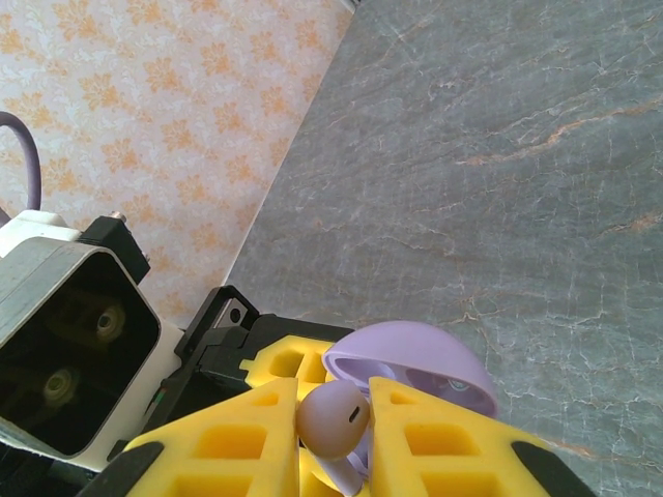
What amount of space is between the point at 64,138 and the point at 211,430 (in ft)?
2.204

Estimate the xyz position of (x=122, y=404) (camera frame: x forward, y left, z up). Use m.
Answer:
(0.128, 0.068, -0.051)

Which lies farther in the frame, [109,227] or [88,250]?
[109,227]

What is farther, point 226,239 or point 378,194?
point 226,239

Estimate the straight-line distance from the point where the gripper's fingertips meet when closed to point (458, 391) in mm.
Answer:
31

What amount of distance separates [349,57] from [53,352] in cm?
68.3

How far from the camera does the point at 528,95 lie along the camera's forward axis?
401 mm

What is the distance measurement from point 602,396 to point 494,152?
23.7cm

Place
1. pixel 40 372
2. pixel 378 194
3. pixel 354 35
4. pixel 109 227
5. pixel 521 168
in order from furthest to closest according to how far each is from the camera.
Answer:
1. pixel 354 35
2. pixel 378 194
3. pixel 521 168
4. pixel 109 227
5. pixel 40 372

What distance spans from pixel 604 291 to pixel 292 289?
37.2cm

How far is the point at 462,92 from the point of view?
46.6cm

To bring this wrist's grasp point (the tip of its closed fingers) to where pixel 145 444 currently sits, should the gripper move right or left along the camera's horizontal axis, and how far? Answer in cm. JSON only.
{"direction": "left", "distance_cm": 3.0}

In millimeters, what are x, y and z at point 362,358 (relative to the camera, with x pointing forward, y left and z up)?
(105, -7, -29)

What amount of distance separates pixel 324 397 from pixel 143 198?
0.684 meters

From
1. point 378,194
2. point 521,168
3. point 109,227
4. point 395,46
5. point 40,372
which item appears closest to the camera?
point 40,372

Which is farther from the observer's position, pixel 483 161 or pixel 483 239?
pixel 483 161

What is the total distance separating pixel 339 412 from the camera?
80 mm

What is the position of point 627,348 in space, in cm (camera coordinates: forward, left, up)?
(27.4, -19.9, -7.1)

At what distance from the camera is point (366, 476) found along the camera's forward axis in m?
0.099

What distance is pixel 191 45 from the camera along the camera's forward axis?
2.141 ft

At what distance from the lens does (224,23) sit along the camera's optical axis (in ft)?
2.204

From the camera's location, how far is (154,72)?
0.634 m

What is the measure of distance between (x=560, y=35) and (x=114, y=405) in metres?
0.478

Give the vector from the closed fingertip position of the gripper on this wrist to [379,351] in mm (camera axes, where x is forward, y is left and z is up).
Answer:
(8, -11, 8)

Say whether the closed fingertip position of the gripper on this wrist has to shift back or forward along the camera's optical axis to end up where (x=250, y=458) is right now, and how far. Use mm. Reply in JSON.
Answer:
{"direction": "back", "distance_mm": 22}

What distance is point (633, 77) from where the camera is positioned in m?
0.335

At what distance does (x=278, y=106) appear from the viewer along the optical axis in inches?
30.13
